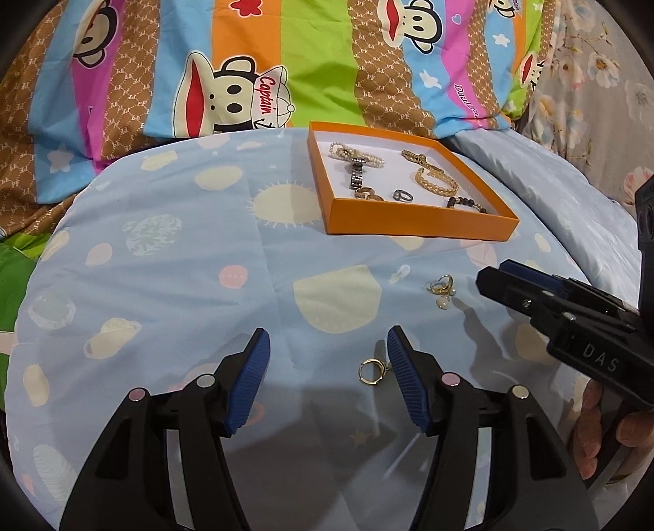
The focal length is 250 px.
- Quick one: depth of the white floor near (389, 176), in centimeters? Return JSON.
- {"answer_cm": 27.8}
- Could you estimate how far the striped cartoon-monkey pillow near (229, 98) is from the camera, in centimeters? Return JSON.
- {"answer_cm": 32.0}
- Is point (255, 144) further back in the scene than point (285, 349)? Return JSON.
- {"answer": true}
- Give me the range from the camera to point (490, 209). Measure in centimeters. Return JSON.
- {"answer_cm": 24.9}
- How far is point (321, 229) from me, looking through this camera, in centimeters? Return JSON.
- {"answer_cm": 19.3}
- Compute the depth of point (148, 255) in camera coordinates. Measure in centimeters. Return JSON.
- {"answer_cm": 15.2}
